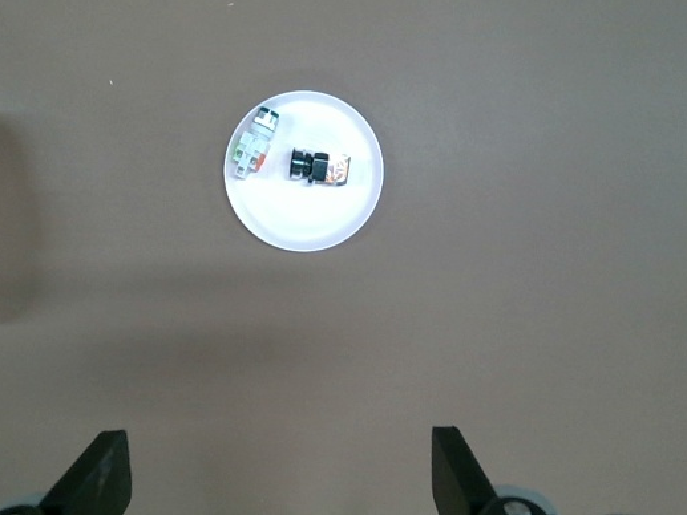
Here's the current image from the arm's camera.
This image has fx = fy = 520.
The point at [269, 222] sits 23.9 in from the camera.
The distance between the lens and the point at [569, 247] is 24.9 in.
The vector from the point at [653, 155] to the point at [485, 69] has a length of 8.8 in.
The estimated distance from the point at [269, 222] to the point at [380, 263] is 5.6 in.
Judging by eye, the point at [380, 263] is 24.6 in from the camera.
The camera sees the point at [485, 69] at a depth of 23.7 in.
